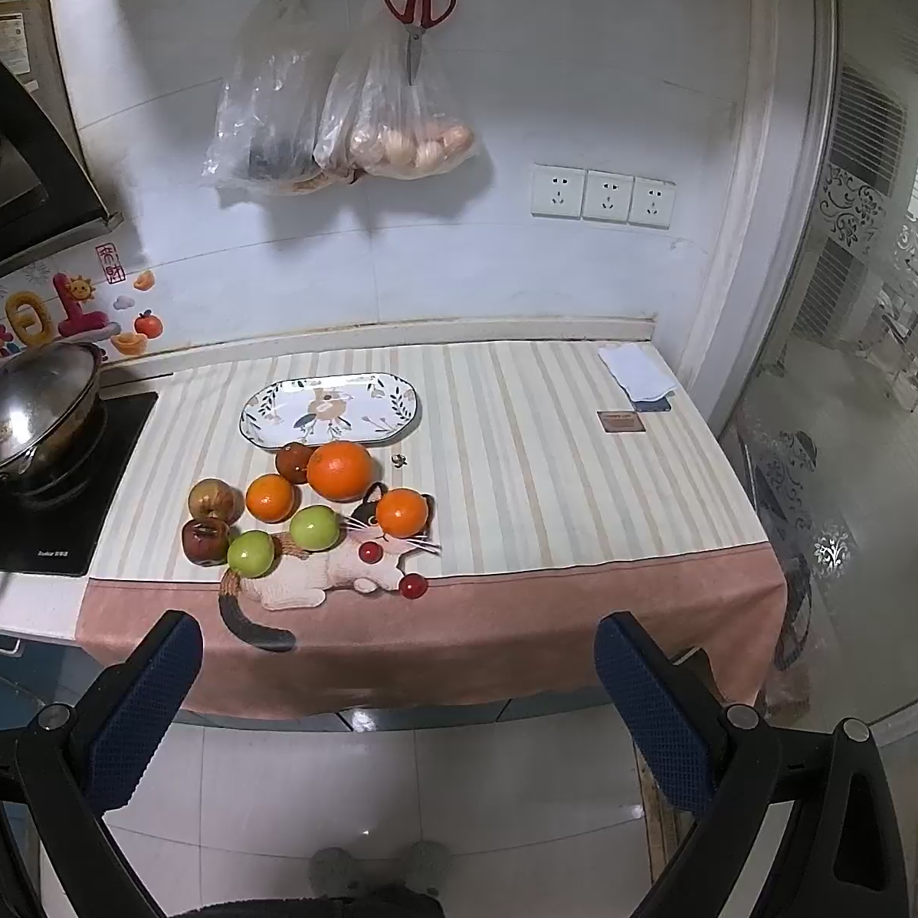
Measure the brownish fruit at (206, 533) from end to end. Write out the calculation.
Physical span ~ 6.0 cm
Opposite edges: (206, 516), (206, 565)
Apparent span = 565 - 516 = 49 px
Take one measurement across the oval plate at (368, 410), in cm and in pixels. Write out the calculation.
Physical span ~ 28.1 cm
Opposite edges: (240, 418), (418, 405)
Apparent span = sqrt((418 - 240)**2 + (418 - 405)**2) = 178 px
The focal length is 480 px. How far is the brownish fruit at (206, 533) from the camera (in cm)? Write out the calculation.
Distance from the camera = focal length * physical span / apparent span = 480 * 6.0 / 49 = 58.8 cm
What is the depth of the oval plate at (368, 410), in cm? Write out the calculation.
Distance from the camera = focal length * physical span / apparent span = 480 * 28.1 / 178 = 75.8 cm
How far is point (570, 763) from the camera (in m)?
1.007
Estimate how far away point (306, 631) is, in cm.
51.3
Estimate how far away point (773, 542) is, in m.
0.664
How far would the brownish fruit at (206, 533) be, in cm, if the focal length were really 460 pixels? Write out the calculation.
Distance from the camera = focal length * physical span / apparent span = 460 * 6.0 / 49 = 56.3 cm
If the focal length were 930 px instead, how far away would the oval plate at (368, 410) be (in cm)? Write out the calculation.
Distance from the camera = focal length * physical span / apparent span = 930 * 28.1 / 178 = 146.8 cm
